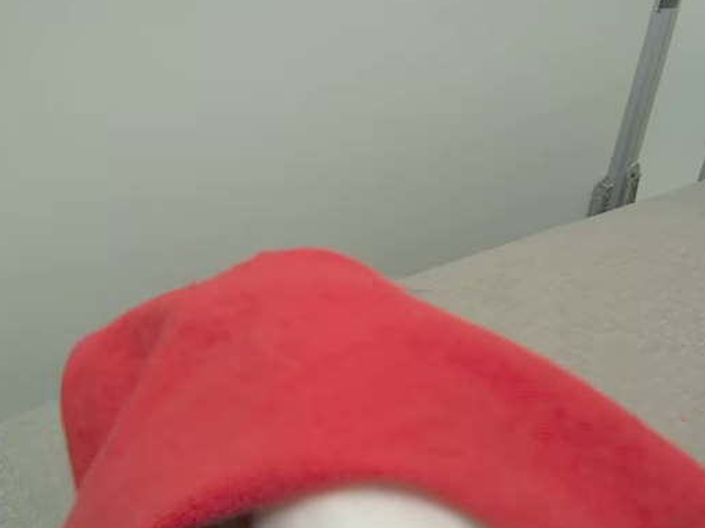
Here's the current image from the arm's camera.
Q: What is the Euclidean distance between pixel <37, 97> and pixel <690, 168>?
A) 955 mm
B) 437 mm
A: A
Q: Does pixel <6, 116> lie farther from the camera than pixel <690, 168>?
A) Yes
B) No
A: B
Q: Depth difference? pixel <65, 281> vs. pixel <33, 25>.
A) 183 mm
B) 325 mm
C) 103 mm
D) 578 mm
A: C
Q: how far away is pixel <37, 97> from the camera in this shot
A) 540 mm
B) 159 mm
C) 359 mm
D) 239 mm
A: A
Q: how far apart pixel <33, 25> and pixel <6, 116>
A) 47 mm
B) 30 mm
C) 116 mm
D) 74 mm
A: D
